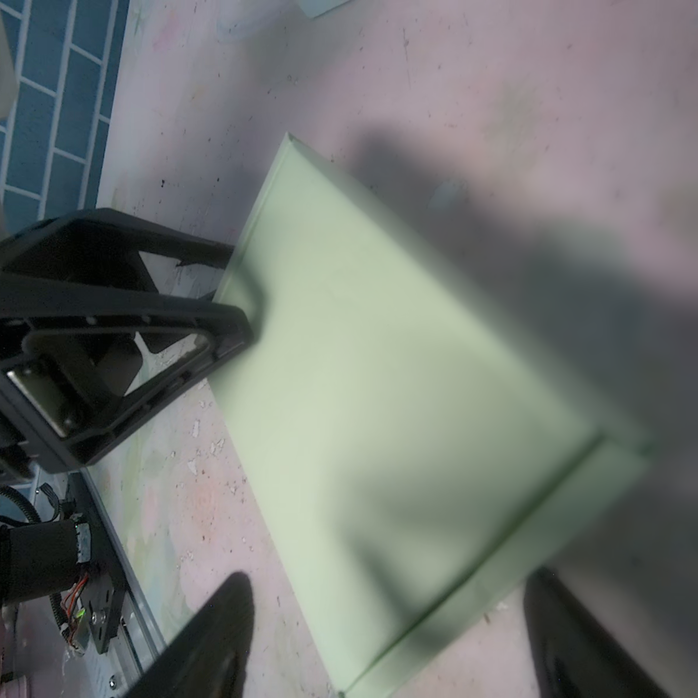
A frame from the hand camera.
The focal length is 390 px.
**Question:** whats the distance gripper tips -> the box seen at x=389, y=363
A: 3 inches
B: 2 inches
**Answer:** B

